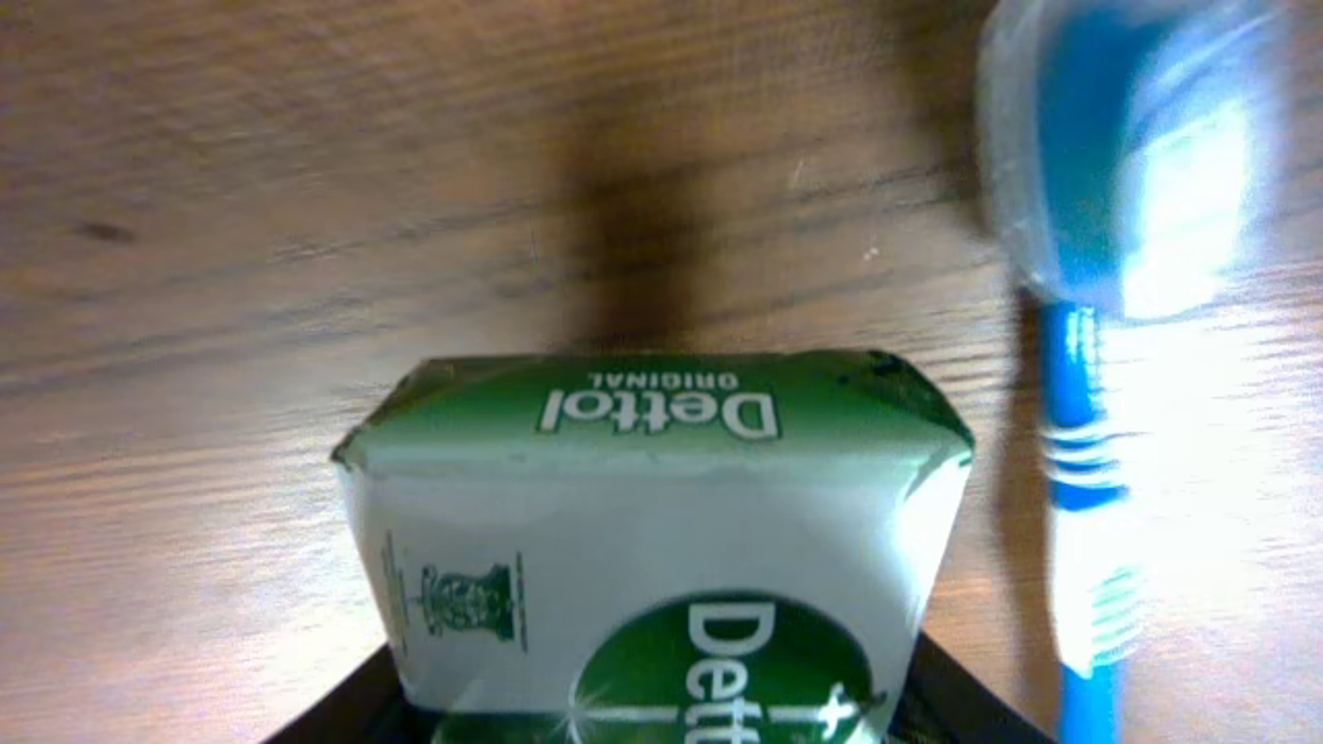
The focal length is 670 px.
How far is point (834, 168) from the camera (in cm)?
8.6
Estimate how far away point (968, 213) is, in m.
0.089
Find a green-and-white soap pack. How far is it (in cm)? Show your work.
Location: (654, 523)
Edge pixels: (362, 555), (943, 545)
Size in pixels = √((943 − 362)² + (555 − 545)²) = 581 px
Actual size ≈ 5.3 cm
Depth = focal length × actual size / size in pixels = 670 × 5.3 / 581 = 6.1 cm
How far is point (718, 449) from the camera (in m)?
0.058
